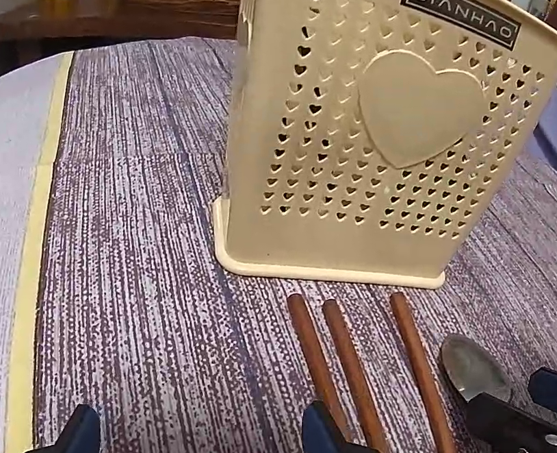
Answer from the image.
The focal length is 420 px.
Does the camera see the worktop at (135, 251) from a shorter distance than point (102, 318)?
no
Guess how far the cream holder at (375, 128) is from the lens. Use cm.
roughly 15.9 cm
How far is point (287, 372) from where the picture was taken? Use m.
roughly 0.164 m
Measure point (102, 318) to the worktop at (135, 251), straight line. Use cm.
roughly 4.3 cm
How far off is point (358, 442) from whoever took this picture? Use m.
roughly 0.147 m
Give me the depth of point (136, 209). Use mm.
roughly 220 mm
